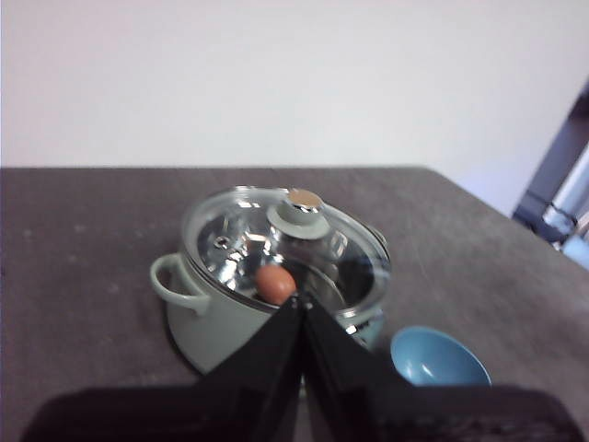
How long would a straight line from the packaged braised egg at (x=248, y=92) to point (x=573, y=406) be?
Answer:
There isn't a packaged braised egg in this view.
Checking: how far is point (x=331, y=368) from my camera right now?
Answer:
3.3 inches.
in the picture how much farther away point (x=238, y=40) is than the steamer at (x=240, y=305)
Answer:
16.9 inches.
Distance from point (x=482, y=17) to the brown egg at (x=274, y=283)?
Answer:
37.2 inches.
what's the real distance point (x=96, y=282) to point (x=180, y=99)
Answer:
16.3 inches.
